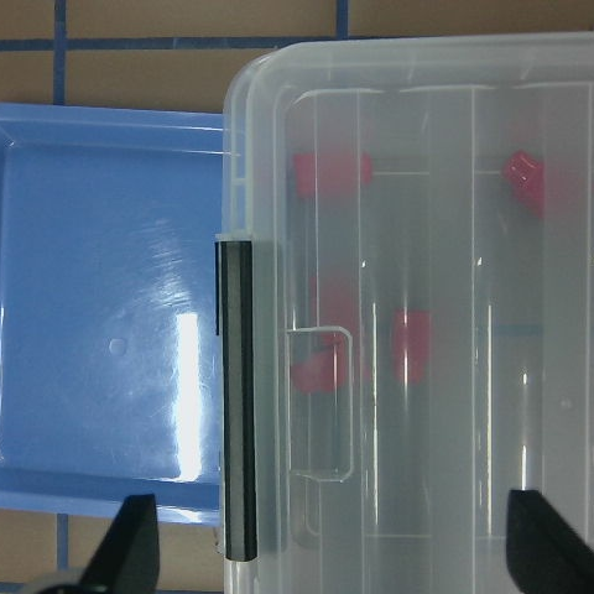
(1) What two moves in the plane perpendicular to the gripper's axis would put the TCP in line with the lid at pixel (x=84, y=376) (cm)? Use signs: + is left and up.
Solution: (+18.6, -4.7)
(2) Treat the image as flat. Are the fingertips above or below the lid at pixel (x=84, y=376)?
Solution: below
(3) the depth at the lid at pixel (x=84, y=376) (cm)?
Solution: 49.4
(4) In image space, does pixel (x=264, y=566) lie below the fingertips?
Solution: yes
